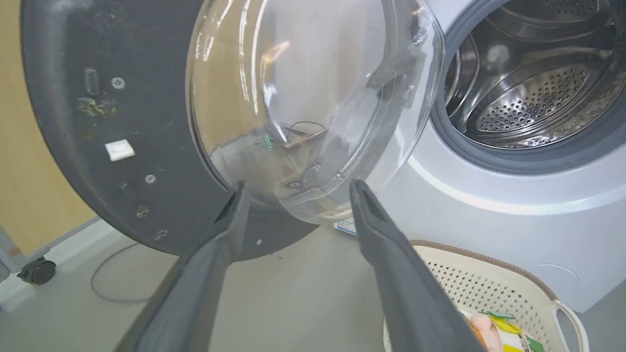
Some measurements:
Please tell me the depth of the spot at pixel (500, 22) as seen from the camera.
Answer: 16.1 inches
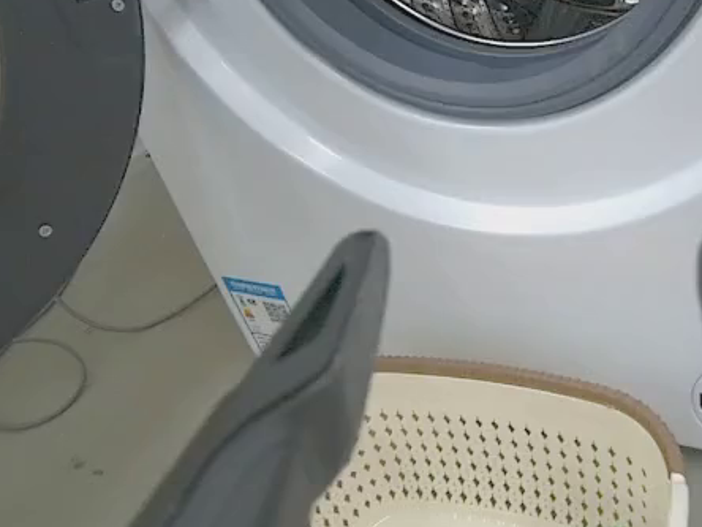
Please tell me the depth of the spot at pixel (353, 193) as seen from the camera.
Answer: 22.7 inches
